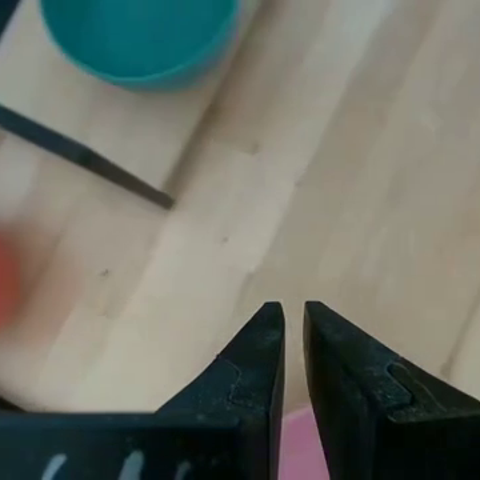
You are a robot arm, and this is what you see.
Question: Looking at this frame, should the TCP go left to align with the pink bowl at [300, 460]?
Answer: no

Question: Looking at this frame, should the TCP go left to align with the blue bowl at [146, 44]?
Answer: yes

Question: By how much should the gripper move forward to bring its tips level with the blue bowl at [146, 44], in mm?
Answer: Approximately 281 millimetres.

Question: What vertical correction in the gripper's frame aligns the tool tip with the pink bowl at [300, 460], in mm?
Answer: 255 millimetres down.

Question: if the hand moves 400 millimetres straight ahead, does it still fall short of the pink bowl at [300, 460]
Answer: no

